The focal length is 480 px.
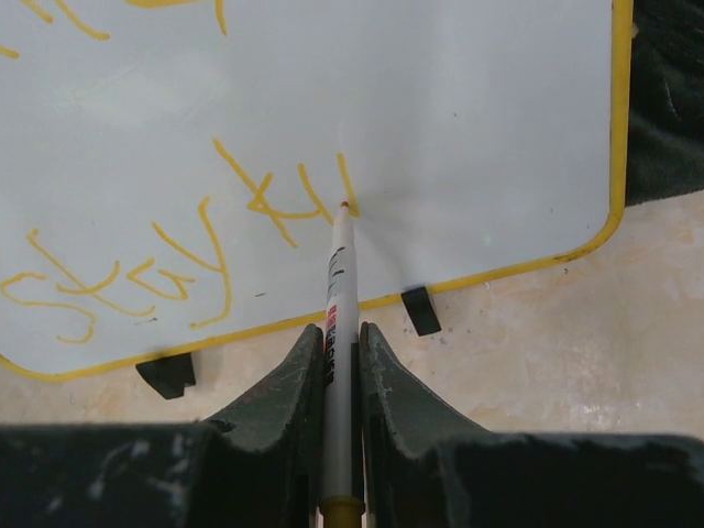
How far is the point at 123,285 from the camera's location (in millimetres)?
241

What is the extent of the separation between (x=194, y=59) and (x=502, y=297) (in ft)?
0.626

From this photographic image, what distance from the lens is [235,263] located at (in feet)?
0.768

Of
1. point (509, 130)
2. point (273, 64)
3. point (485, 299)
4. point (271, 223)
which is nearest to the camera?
point (273, 64)

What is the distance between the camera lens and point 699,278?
0.792ft

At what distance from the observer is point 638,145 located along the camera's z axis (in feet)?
0.819

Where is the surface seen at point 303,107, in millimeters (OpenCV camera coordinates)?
(-19, -60, 183)

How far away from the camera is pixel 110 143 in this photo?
18.9 cm

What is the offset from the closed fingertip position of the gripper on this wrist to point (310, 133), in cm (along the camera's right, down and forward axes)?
(-1.4, -7.3, 4.1)

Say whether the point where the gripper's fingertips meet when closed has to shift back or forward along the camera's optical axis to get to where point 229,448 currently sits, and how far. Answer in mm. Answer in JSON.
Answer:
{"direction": "back", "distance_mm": 116}

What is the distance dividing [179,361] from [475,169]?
204 mm

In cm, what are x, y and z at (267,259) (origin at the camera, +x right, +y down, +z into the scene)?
(-4.1, -0.2, 23.4)

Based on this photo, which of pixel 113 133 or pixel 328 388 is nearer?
pixel 328 388

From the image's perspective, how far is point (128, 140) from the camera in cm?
18.9

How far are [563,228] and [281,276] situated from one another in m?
0.141

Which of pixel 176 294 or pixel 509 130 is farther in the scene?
pixel 176 294

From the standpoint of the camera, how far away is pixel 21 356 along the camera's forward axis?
28.1cm

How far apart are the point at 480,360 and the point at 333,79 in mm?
166

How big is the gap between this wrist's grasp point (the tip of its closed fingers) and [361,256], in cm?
9.0

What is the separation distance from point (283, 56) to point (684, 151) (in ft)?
0.694

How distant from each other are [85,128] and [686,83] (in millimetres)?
286

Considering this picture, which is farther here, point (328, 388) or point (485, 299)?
point (485, 299)

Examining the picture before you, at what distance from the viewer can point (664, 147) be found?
0.246 metres

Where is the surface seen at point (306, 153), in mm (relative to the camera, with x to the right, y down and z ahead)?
(-19, -45, 196)

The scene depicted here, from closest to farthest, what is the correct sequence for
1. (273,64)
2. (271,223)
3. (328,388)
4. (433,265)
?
(328,388), (273,64), (271,223), (433,265)

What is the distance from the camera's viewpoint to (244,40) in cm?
16.5

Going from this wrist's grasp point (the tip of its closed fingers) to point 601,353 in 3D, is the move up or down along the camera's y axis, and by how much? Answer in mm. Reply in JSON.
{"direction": "down", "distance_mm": 26}
